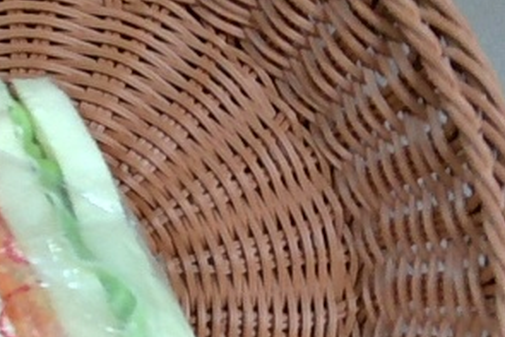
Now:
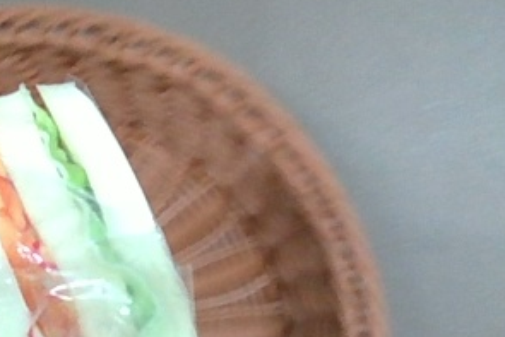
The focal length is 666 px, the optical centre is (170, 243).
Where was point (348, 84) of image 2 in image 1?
out of view
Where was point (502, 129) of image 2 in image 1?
out of view
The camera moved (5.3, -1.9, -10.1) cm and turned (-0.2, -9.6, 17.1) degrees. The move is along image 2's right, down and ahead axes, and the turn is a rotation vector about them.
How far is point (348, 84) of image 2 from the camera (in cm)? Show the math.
In image 1: out of view, so can't triangulate
Depth by eye ≈ 31.2 cm
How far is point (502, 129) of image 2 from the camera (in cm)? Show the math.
In image 1: out of view, so can't triangulate
Depth by eye ≈ 30.6 cm
